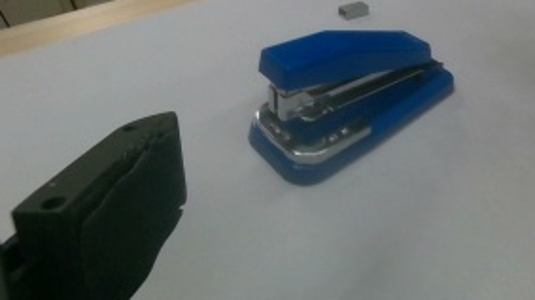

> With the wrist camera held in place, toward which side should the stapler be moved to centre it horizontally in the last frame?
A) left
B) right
A
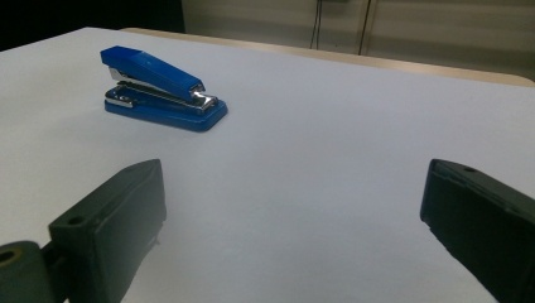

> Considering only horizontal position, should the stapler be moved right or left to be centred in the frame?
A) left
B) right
B
